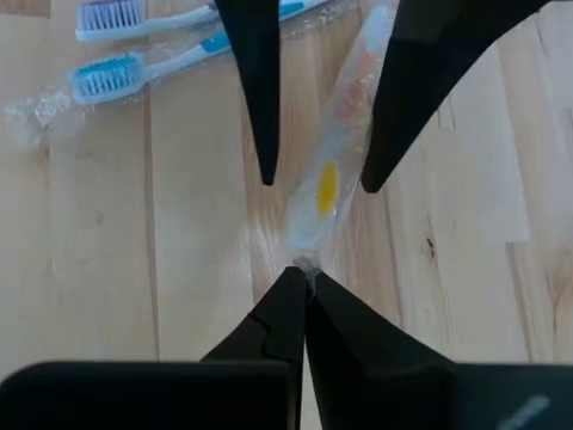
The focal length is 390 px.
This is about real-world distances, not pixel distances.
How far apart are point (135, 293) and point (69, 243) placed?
0.115 feet

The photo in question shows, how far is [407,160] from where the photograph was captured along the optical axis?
0.222 meters

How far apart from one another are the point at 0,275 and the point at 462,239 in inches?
9.00

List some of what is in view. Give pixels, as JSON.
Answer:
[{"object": "clear wrapper", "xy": [302, 253]}]

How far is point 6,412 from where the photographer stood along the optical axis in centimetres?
3.4

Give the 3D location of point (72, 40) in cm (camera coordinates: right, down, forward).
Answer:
(-10.0, -8.2, 17.5)

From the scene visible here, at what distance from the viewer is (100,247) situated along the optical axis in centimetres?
16.4

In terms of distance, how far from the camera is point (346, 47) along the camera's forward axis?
0.222m

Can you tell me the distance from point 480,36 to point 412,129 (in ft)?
0.101

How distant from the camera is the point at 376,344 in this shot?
2.52 inches

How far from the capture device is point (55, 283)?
0.156 metres

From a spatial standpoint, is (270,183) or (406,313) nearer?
(270,183)

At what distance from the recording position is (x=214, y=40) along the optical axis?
19.3 centimetres

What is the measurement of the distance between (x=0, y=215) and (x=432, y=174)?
216mm

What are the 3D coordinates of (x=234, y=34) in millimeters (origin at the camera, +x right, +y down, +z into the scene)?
(-14, -49, 105)

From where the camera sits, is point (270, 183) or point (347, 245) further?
point (347, 245)

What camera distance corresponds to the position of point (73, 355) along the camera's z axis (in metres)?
0.154

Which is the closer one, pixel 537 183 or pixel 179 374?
pixel 179 374
